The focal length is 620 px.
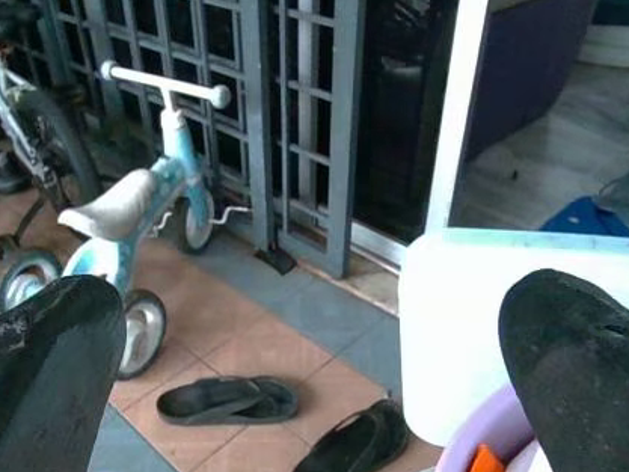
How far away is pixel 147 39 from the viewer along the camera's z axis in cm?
133.9

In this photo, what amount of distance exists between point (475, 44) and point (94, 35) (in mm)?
925

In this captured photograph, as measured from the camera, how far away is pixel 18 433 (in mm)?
62

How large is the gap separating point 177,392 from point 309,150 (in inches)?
20.75

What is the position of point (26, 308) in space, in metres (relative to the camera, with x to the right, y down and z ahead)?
(-0.038, 0.009, 0.077)

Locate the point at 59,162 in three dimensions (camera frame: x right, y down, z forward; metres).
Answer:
(-0.567, -0.164, 1.328)

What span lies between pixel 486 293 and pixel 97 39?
1.33 metres

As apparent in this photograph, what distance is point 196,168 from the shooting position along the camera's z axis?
1260mm

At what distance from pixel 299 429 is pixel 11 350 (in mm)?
991

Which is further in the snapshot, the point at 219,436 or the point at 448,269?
the point at 219,436

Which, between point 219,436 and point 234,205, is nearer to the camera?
point 219,436

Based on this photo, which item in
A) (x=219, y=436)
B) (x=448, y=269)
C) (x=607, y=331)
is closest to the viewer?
(x=607, y=331)

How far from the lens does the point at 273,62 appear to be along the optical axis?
1.16 m

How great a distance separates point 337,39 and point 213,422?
0.68 meters

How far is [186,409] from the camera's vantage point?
3.327 feet

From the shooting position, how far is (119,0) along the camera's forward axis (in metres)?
1.38

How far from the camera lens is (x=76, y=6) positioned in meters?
1.47

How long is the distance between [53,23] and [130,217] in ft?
2.40

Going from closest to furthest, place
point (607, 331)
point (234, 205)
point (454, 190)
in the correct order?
1. point (607, 331)
2. point (454, 190)
3. point (234, 205)

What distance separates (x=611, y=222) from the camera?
4.507 feet

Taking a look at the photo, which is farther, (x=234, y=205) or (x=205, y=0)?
(x=234, y=205)

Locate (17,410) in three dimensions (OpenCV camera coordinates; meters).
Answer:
(-0.032, 0.019, 0.062)

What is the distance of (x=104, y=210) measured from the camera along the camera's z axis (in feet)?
3.56
